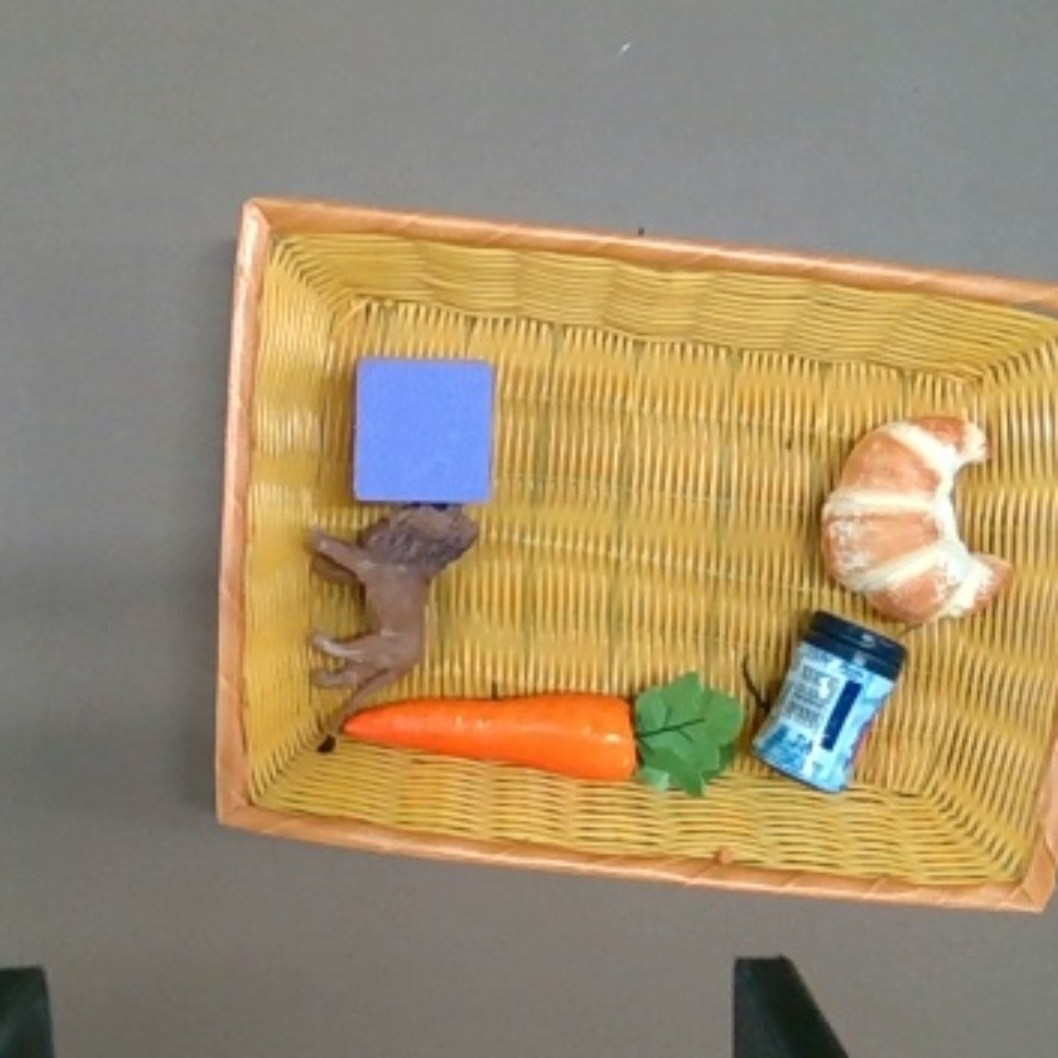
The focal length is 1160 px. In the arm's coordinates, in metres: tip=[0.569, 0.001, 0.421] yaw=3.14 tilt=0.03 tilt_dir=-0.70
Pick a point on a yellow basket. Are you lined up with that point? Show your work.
Yellow basket: pixel (690, 385)
Spot straight below the gripper: (466, 596)
Offset right in the image: about 0.112 m
Offset up in the image: about 0.103 m
Image right, in the arm's axes = (cos(yaw), sin(yaw)) = (cos(3.14), sin(3.14)) = (-1.000, 0.002)
Image up, in the arm's axes = (-sin(yaw), cos(yaw)) = (-0.002, -1.000)
Move = offset right * image right + offset up * image up = 0.112 * (-1.000, 0.002) + 0.103 * (-0.002, -1.000) = (-0.112, -0.103) m
New position = tip + move = (0.569, 0.001) + (-0.112, -0.103) = (0.457, -0.102) m
Length of the move = sqrt((-0.112)^2 + (-0.103)^2) = 0.152 m
Lined up (within 0.02 m)? 0.152 >= 0.02, so no
